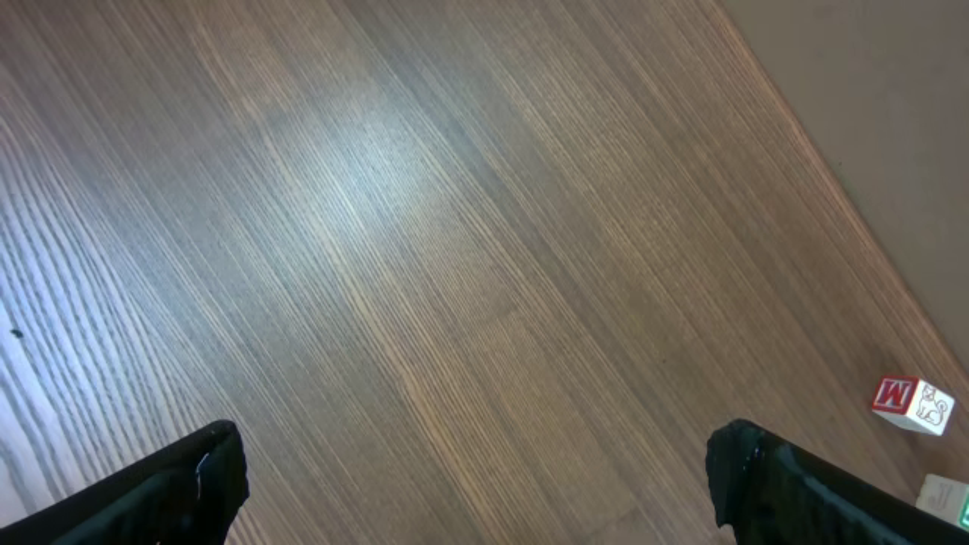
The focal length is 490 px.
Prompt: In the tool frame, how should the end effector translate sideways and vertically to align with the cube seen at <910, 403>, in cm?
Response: Right by 31 cm and down by 16 cm

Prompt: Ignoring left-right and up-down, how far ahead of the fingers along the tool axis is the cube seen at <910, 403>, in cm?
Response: About 20 cm

